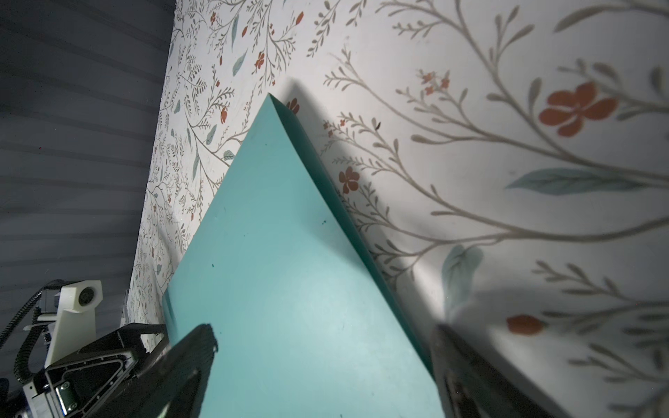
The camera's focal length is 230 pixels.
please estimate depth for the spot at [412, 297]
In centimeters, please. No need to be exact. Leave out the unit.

11

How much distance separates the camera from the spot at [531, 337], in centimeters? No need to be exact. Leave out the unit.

8

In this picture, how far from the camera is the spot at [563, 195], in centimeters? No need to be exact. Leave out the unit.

8

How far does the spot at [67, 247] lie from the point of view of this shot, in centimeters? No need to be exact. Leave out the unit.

49

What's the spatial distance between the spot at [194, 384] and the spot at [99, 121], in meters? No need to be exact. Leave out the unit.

0.55

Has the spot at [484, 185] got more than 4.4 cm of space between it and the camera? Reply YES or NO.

YES

